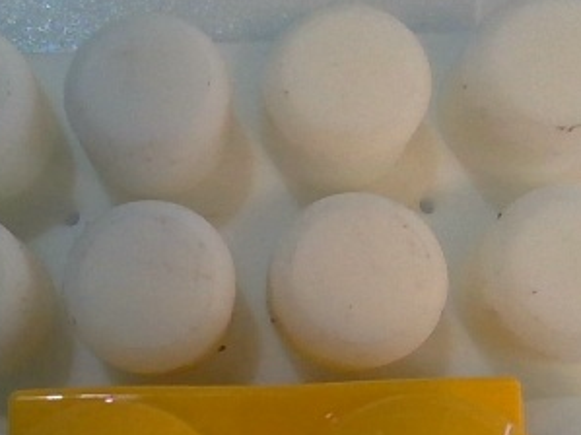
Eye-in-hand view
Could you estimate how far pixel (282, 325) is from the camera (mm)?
115
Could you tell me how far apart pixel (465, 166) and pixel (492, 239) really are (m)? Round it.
0.02
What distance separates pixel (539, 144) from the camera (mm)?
123
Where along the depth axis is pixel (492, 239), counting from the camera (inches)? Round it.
5
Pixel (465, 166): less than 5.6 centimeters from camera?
Nope.
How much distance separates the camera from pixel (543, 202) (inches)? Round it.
5
